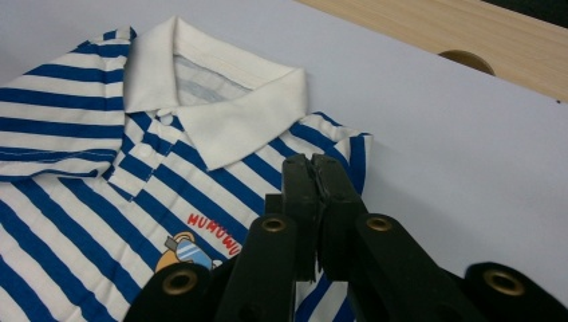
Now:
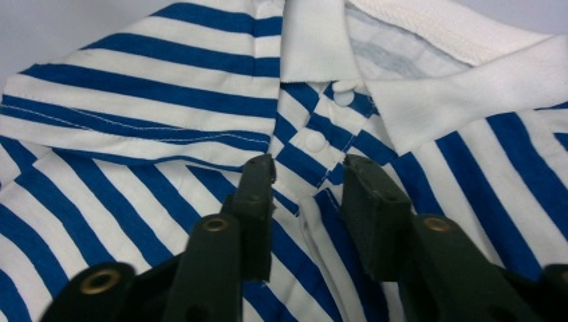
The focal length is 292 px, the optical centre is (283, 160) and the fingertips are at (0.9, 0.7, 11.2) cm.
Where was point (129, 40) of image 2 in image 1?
[7, 93]
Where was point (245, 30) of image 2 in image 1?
[97, 79]
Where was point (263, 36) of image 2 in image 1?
[111, 83]
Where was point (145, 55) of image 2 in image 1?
[20, 102]
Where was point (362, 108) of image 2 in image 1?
[178, 125]
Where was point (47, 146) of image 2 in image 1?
out of view
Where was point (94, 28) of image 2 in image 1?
out of view
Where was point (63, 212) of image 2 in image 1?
out of view
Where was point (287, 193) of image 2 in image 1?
[125, 187]
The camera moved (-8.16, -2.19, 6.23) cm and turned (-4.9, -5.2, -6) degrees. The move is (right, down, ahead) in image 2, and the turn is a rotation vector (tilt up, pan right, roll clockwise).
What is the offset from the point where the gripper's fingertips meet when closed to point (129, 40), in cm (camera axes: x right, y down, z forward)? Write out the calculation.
In image 1: (7, 93)
Lens distortion: small
Without the rotation = (7, 93) rotated by (4.9, 5.2, 6) degrees = (56, 46)
Parallax in x = 56 - 129 = -73 px
Pixels from centre = 56 - 283 = -227 px
Depth = (focal length * move right - pixels from centre * move ahead) / parallax = (292 * (-8.16) - (-227) * 6.23) / (-73) = (-2382.72 - (-1414.21)) / (-73) = -968.51 / (-73) = 13.3 cm
Right of the camera = (x - centre x) * depth / focal length = (129 - 283) * 13.3 / 292 = -7.0 cm
Down from the camera = (y - centre y) * depth / focal length = (40 - 160) * 13.3 / 292 = -5.5 cm
Offset = (right, down, depth) - fingertips = (-7.0, -5.5, 13.3) - (0.9, 0.7, 11.2) = (-7.9, -6.2, 2.1) cm
Between the fingers? no
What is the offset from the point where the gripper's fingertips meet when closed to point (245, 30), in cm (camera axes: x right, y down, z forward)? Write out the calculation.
In image 1: (97, 79)
Lens distortion: small
Without the rotation = (97, 79) rotated by (4.9, 5.2, 6) degrees = (138, 39)
Parallax in x = 138 - 245 = -107 px
Pixels from centre = 138 - 283 = -145 px
Depth = (focal length * move right - pixels from centre * move ahead) / parallax = (292 * (-8.16) - (-145) * 6.23) / (-107) = (-2382.72 - (-903.35)) / (-107) = -1479.37 / (-107) = 13.8 cm
Right of the camera = (x - centre x) * depth / focal length = (245 - 283) * 13.8 / 292 = -1.8 cm
Down from the camera = (y - centre y) * depth / focal length = (30 - 160) * 13.8 / 292 = -6.1 cm
Offset = (right, down, depth) - fingertips = (-1.8, -6.1, 13.8) - (0.9, 0.7, 11.2) = (-2.7, -6.8, 2.6) cm
Between the fingers? no
